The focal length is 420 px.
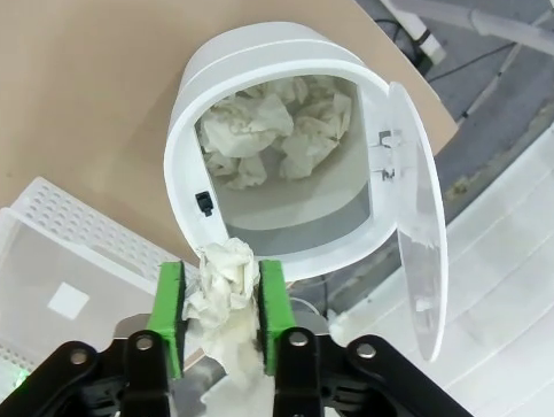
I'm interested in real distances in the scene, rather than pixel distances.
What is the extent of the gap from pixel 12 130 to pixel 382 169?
301mm

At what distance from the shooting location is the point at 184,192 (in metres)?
0.22

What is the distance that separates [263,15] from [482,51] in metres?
1.24

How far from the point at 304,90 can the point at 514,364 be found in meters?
1.15

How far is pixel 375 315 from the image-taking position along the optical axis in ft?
5.24

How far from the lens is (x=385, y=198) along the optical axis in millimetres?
239

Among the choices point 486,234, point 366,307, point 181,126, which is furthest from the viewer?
point 366,307

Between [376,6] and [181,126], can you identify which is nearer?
[181,126]

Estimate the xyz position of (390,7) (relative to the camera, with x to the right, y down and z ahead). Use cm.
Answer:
(33.9, -58.4, 109.9)

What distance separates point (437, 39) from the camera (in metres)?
1.20

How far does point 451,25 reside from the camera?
1.18 meters

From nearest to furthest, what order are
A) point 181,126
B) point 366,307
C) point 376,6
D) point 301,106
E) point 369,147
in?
point 181,126 → point 369,147 → point 301,106 → point 376,6 → point 366,307

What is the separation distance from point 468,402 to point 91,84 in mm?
1272

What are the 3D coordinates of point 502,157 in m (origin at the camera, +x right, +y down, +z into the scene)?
(0.888, -0.190, 1.470)

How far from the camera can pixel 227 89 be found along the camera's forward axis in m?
0.19

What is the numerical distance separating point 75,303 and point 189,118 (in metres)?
0.32

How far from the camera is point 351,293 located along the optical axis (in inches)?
67.10

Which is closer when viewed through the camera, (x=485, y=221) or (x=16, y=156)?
(x=16, y=156)

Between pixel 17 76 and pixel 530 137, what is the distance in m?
1.67

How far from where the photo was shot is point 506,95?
134.2 centimetres

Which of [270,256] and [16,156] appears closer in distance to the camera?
[270,256]

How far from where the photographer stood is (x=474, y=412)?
3.453 ft

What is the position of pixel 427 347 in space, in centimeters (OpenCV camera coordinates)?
(6.0, 5.5, 15.3)
